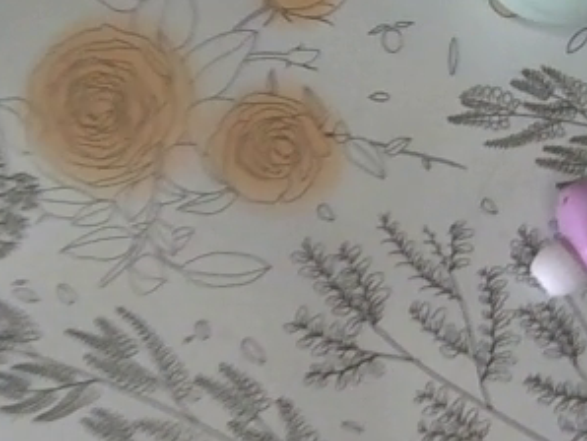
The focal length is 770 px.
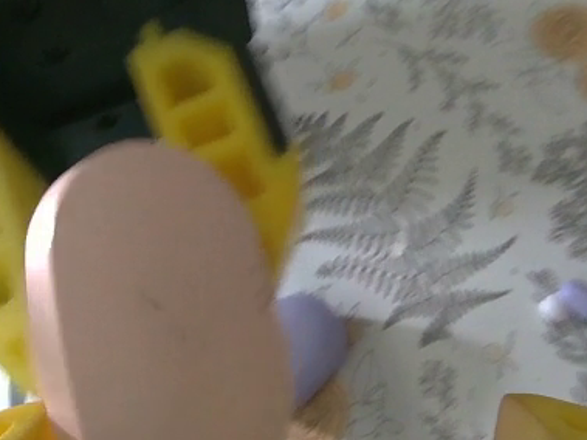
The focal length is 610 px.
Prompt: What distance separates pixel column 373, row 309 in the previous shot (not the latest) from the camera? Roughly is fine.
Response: 18 cm

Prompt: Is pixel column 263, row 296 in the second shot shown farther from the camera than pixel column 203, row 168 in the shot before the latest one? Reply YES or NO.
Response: NO

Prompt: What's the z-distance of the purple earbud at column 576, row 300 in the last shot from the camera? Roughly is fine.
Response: 27 cm

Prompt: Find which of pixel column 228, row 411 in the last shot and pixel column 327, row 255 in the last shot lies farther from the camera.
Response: pixel column 327, row 255 in the last shot

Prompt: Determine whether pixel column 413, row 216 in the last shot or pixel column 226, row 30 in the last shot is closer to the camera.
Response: pixel column 226, row 30 in the last shot

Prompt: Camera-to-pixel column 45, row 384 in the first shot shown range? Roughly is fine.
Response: 18 cm

